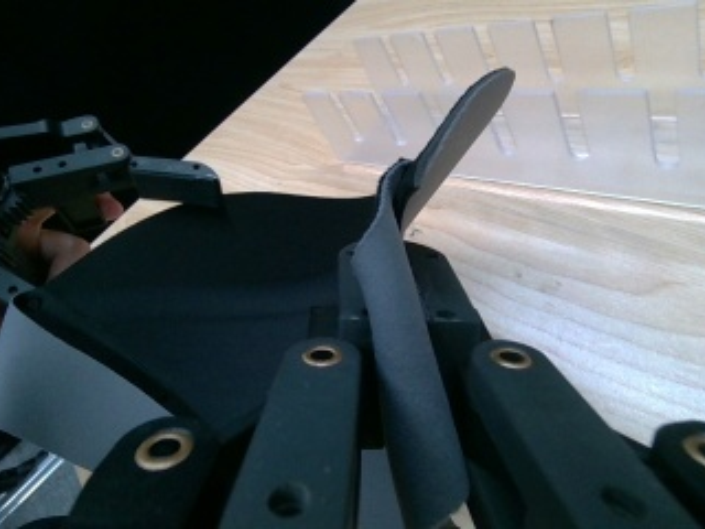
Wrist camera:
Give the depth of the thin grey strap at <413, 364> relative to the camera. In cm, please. 7.4 cm.
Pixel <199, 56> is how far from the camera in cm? 91.2 cm.
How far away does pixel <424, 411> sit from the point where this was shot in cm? 7.0 cm.
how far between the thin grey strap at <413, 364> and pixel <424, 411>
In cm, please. 0.7 cm.
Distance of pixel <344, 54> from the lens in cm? 51.2 cm.
